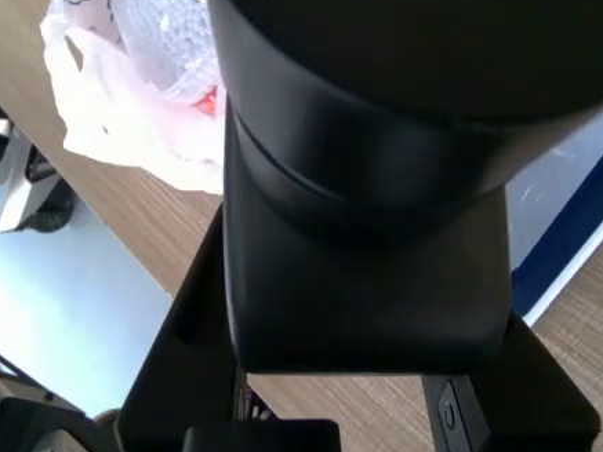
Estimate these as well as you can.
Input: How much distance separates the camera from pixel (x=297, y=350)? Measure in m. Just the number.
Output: 0.07
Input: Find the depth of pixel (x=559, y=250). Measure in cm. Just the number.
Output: 17
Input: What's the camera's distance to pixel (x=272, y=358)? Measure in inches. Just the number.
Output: 3
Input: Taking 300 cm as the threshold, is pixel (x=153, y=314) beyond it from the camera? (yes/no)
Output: no
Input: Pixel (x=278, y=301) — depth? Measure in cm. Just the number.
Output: 7
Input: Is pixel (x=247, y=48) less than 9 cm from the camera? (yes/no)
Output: yes
